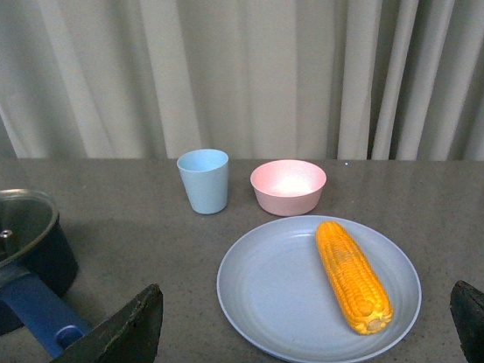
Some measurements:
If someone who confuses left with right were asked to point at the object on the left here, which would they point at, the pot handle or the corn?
The corn
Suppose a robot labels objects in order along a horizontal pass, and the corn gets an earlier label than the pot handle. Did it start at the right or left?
Right
